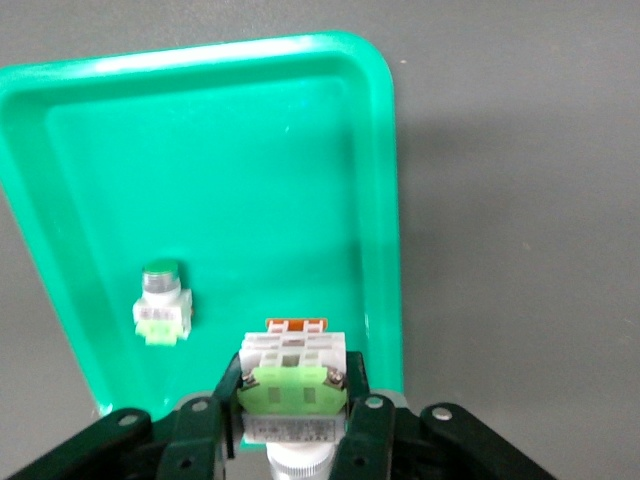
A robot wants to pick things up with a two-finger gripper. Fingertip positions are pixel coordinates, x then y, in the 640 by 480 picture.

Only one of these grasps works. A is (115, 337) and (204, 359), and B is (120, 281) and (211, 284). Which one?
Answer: B

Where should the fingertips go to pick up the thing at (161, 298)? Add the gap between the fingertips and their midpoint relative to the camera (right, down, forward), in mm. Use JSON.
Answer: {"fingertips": [[132, 294], [204, 297]], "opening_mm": 59, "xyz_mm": [-127, 43, 317]}

